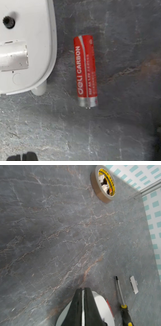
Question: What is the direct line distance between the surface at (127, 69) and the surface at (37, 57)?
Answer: 0.070 m

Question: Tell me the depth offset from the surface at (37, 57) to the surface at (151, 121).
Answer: 0.043 m

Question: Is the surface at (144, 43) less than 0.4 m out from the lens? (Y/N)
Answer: Y

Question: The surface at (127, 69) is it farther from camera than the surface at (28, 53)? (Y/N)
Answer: Y

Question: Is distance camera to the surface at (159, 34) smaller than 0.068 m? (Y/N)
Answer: N

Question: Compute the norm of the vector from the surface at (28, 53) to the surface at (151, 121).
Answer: 0.099 m

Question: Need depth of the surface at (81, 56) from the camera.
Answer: 0.143 m

